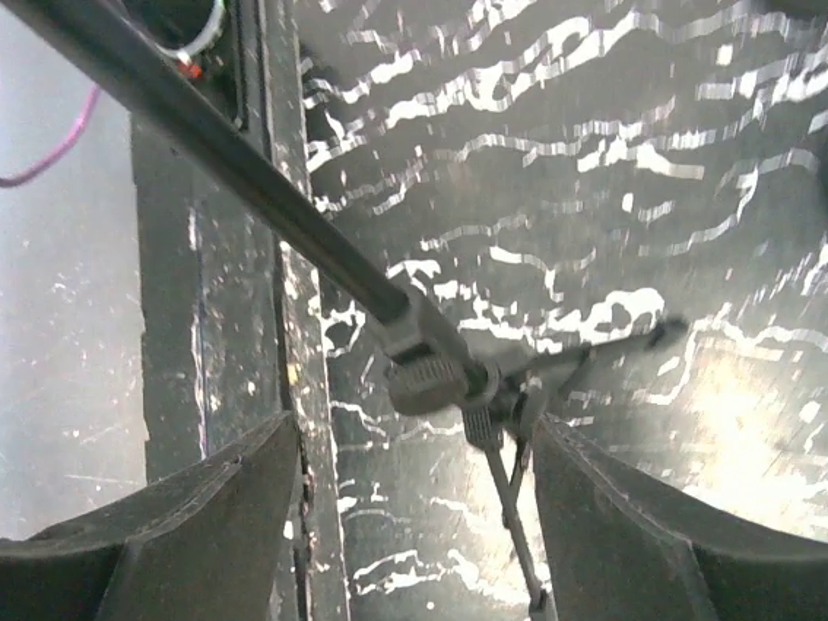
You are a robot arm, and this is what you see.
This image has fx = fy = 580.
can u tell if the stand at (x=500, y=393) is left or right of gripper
Right.

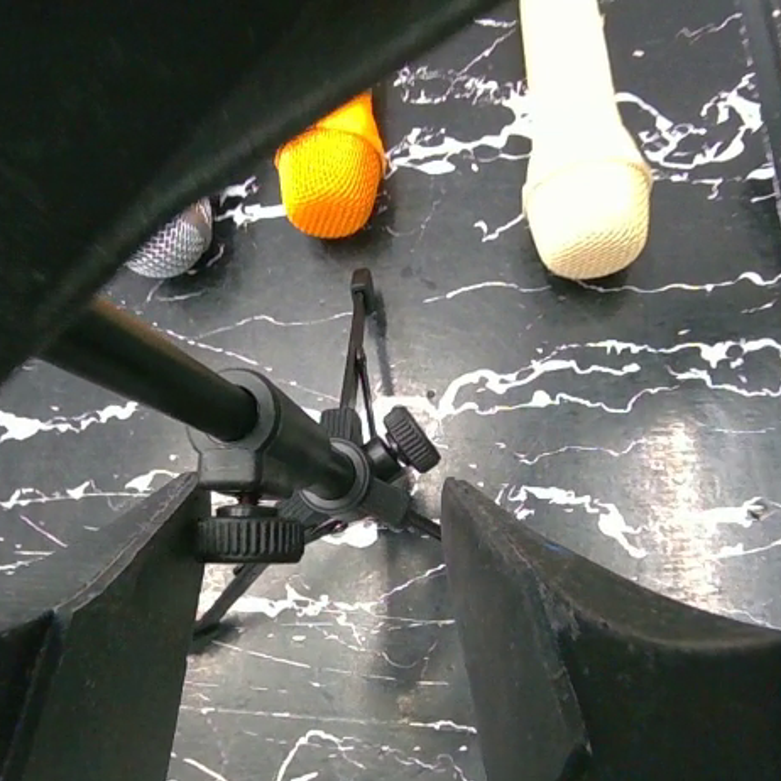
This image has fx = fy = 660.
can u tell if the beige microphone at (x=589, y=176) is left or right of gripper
Right.

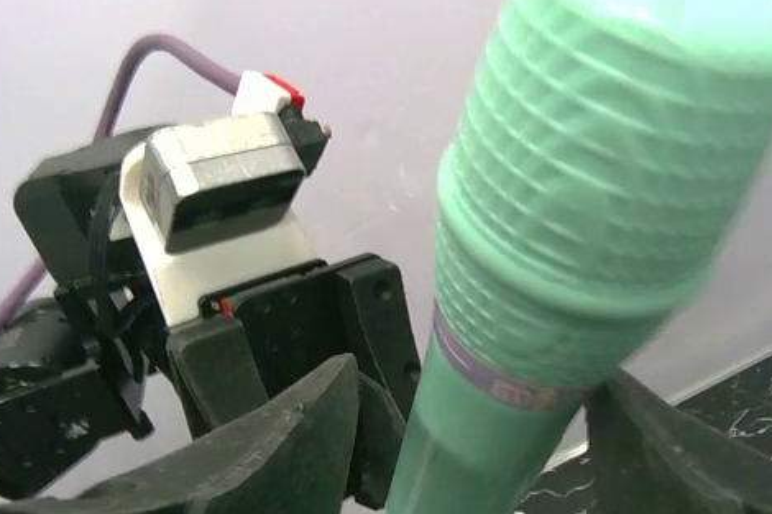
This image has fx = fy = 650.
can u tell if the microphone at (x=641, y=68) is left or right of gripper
Right.

